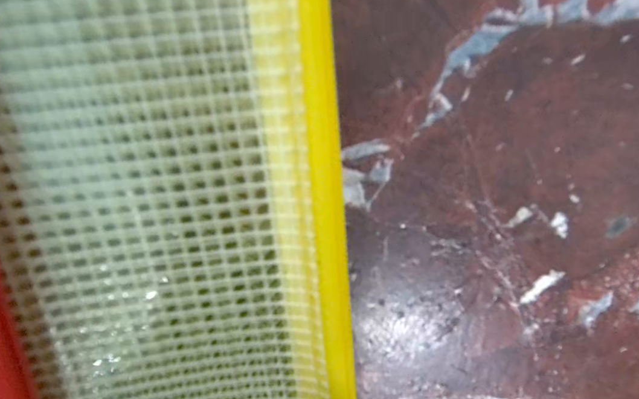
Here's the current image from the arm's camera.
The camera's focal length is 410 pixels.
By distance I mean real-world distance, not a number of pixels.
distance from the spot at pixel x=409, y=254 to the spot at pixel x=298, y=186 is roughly 2.8 centimetres
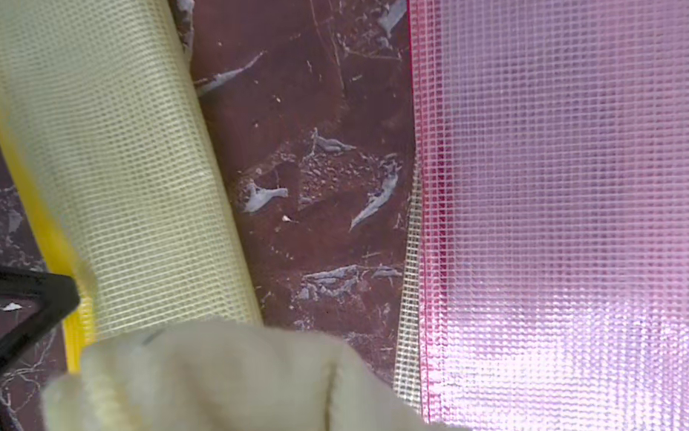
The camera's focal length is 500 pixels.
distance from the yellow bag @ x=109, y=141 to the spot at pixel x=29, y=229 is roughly 8.6 centimetres
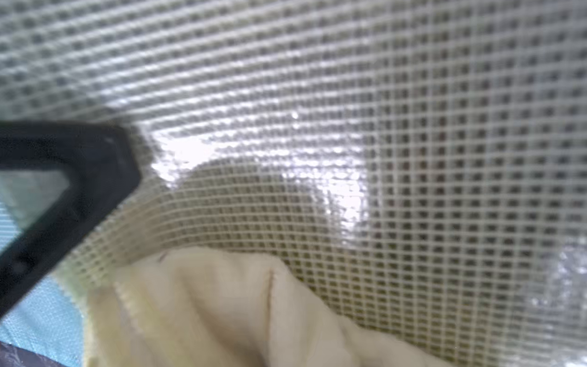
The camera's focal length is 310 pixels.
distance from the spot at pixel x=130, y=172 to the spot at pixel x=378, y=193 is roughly 6.3 centimetres
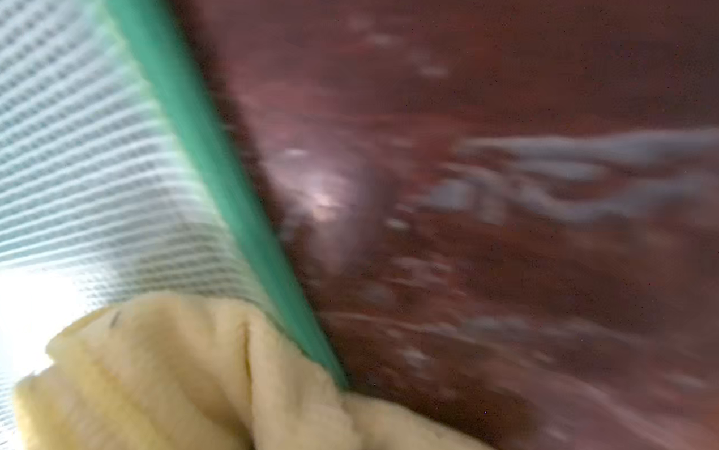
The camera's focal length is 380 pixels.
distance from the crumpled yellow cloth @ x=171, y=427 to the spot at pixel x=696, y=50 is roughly 9.4 centimetres
